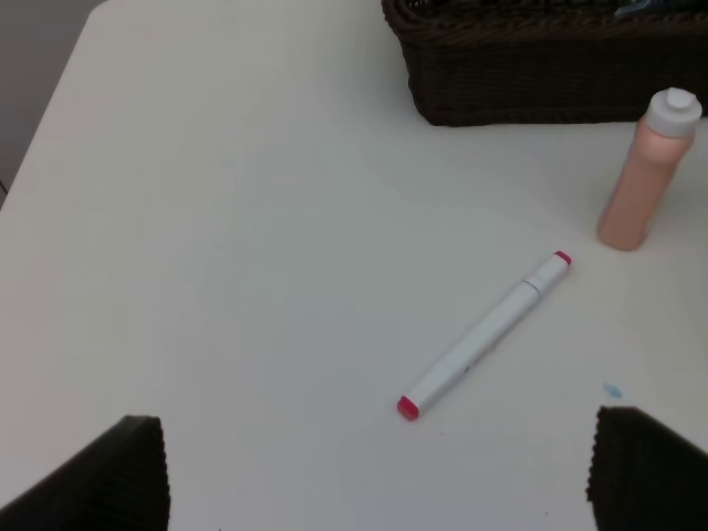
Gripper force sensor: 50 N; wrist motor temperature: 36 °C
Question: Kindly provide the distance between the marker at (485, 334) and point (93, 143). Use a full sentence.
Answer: The distance from the marker at (485, 334) to point (93, 143) is 33.5 centimeters.

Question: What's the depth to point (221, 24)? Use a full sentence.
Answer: The photo places point (221, 24) at a depth of 61.3 centimeters.

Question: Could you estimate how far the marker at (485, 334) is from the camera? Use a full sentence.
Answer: The camera sees the marker at (485, 334) at a depth of 38.3 centimeters.

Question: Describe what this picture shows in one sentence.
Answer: A white marker with red ends lies on a white table near a small pinkish bottle with a white cap and a dark woven basket, with the dark gripper fingers visible at the bottom edge.

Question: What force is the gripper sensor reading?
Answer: 50 N

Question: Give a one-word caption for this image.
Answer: Tabletop

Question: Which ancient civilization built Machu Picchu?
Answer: The Inca

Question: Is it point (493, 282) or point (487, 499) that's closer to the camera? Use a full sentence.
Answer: The nearer to the camera, of point (493, 282) and point (487, 499), is point (487, 499).

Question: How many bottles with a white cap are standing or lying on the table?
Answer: One bottle

